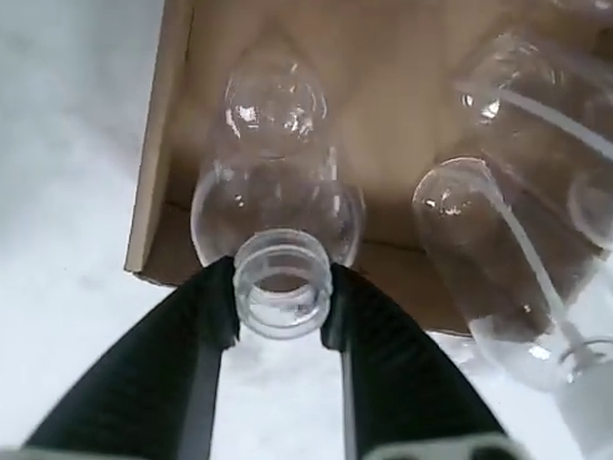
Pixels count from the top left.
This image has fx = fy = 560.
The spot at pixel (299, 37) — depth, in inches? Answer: 7.5
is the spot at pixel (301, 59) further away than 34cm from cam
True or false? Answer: false
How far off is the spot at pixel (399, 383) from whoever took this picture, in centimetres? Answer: 9.9
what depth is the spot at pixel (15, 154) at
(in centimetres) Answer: 19.9
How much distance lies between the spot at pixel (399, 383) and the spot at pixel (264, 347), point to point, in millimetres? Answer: 154
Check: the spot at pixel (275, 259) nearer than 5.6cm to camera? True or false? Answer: false
